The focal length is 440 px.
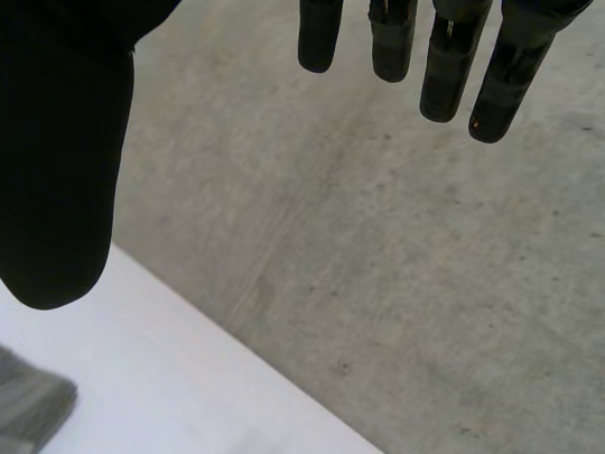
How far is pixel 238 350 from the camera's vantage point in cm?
74.4

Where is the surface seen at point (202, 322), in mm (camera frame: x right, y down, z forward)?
(-173, 165, 761)

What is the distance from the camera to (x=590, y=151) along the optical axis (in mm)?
604

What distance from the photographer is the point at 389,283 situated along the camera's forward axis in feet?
2.263

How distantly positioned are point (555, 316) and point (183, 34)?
0.777 metres

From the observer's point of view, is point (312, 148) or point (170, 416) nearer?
point (170, 416)

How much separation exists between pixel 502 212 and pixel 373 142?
0.719ft

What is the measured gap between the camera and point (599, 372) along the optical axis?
0.595 metres

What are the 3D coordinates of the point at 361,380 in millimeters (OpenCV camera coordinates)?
(95, 247, 703)

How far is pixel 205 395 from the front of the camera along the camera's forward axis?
0.605 metres

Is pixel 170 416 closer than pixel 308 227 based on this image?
Yes

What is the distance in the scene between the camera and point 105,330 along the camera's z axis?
62.5 cm

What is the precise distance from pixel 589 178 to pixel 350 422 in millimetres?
509

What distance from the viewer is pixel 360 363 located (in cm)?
70.4

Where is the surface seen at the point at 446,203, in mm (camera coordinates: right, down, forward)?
(217, -35, 664)

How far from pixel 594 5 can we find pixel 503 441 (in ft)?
2.065

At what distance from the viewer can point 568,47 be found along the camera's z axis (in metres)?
0.617

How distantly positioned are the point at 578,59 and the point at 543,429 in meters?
0.523

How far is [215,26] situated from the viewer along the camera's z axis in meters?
0.795

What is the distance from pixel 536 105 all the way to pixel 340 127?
0.287 metres
